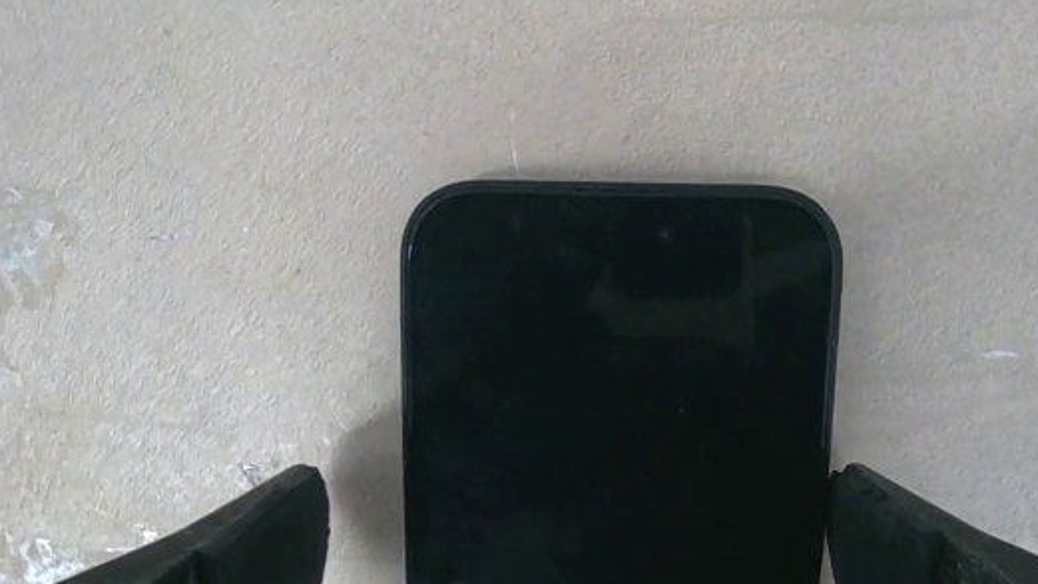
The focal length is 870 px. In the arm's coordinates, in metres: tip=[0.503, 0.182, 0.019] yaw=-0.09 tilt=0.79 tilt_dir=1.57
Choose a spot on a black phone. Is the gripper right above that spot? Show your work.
Black phone: pixel (620, 305)
Where the gripper would land: (576, 483)
Offset right in the picture ≈ 0.007 m
Offset up in the picture ≈ 0.031 m
Picture right, in the arm's axes = (cos(yaw), sin(yaw)) = (cos(-0.09), sin(-0.09)) = (0.996, -0.090)
Picture up, in the arm's axes = (-sin(yaw), cos(yaw)) = (0.090, 0.996)
Move = offset right · picture right + offset up · picture up = 0.007 · (0.996, -0.090) + 0.031 · (0.090, 0.996) = (0.010, 0.030) m
Target = tip + move = (0.503, 0.182) + (0.010, 0.030) = (0.513, 0.212) m
Distance to move = √(0.010² + 0.030²) = 0.032 m
Lined up (within 0.02 m)? 0.032 ≥ 0.02, so no
